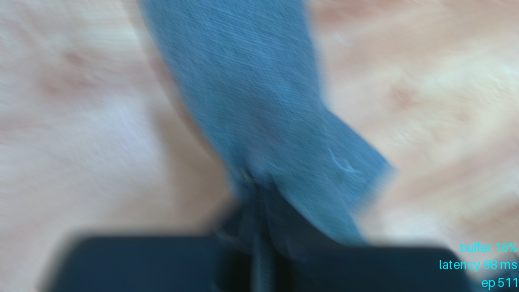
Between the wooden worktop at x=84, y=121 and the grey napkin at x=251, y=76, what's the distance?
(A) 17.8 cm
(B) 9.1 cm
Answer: B
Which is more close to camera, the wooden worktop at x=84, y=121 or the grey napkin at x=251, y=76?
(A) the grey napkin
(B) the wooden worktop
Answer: A
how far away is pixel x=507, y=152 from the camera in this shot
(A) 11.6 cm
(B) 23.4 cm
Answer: B
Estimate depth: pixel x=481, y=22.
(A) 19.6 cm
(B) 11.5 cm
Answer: A
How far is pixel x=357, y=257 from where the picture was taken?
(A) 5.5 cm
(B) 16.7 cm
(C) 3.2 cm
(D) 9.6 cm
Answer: C
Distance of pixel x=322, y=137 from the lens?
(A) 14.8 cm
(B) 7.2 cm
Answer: A
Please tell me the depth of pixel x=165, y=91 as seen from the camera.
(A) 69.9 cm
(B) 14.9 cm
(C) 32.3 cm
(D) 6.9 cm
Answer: B
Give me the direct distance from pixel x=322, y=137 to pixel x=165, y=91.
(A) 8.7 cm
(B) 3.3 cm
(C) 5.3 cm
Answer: A
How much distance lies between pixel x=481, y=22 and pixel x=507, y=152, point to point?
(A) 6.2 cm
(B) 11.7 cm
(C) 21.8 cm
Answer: B
